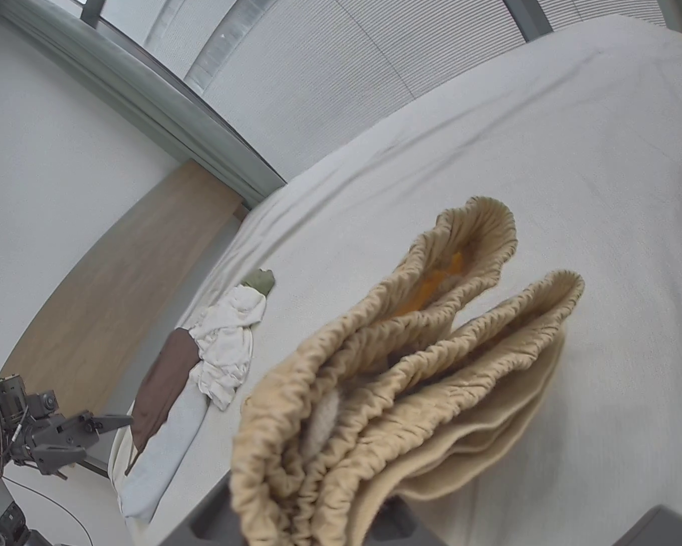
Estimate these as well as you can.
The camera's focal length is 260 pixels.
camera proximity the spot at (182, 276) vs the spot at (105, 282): The spot at (105, 282).
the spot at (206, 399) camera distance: 39 cm.
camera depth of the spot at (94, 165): 87 cm.
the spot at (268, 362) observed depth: 37 cm.
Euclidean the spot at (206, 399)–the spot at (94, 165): 128 cm.
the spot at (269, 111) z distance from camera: 115 cm.
